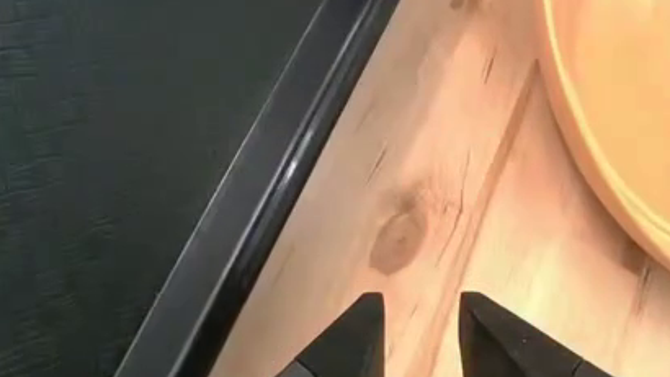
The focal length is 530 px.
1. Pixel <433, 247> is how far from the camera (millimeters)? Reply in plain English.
198mm or so.
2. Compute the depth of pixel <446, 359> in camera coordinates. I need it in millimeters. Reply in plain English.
Its depth is about 190mm.
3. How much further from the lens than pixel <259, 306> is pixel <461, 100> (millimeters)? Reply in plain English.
It's 38mm deeper.
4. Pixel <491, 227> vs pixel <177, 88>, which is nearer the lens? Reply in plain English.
It looks like pixel <177, 88> is nearer.
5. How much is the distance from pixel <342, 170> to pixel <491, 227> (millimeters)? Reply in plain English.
About 65mm.
